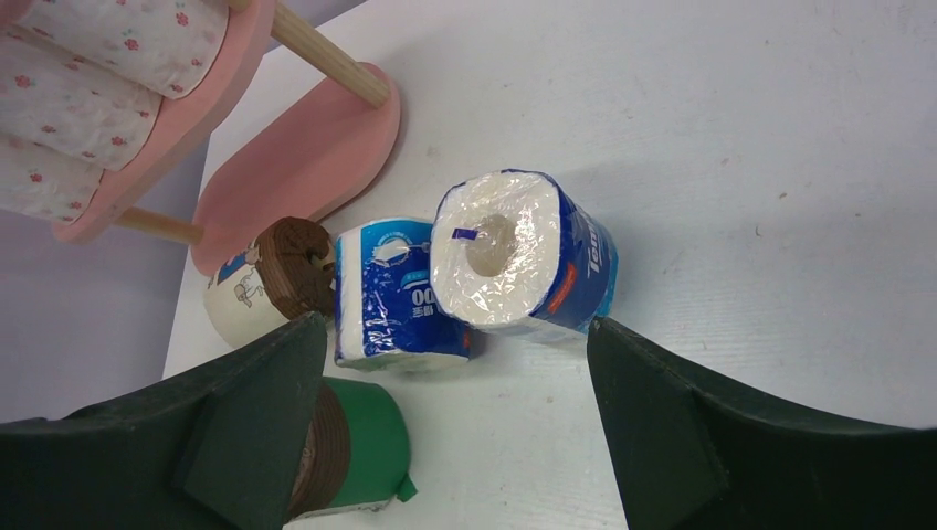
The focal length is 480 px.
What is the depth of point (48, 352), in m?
0.635
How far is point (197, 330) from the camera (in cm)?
68.7
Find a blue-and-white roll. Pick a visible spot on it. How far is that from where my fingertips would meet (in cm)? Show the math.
Where the fingertips would meet: pixel (455, 323), depth ≈ 14.9 cm
Blue-and-white roll: pixel (522, 251), depth ≈ 29.4 cm
Forward = object depth - fingertip depth = 29.4 - 14.9 = 14.5 cm
Right of the fingertips ≈ 3.8 cm
Down from the fingertips ≈ -2.6 cm
Total distance = √(forward² + right² + down²) = √(14.5² + 3.8² + (-2.6)²) = 15.2 cm
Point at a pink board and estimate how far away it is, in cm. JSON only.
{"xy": [311, 162], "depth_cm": 58.0}
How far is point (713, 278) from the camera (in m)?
0.333
